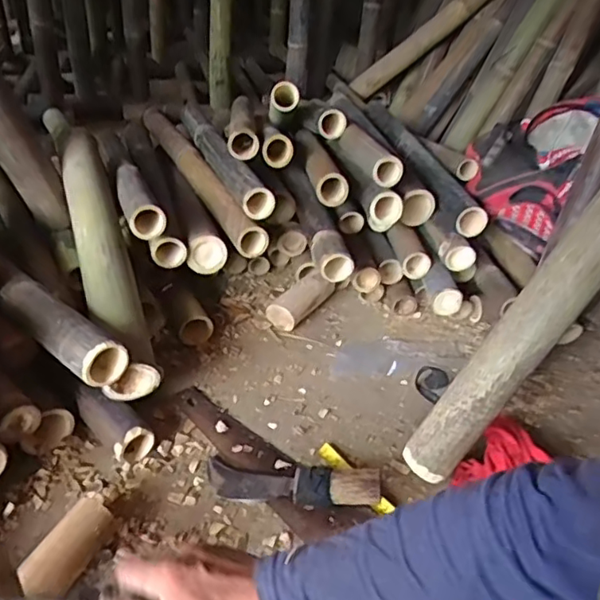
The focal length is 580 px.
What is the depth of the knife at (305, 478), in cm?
77.2
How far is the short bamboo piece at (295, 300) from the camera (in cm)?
108.8
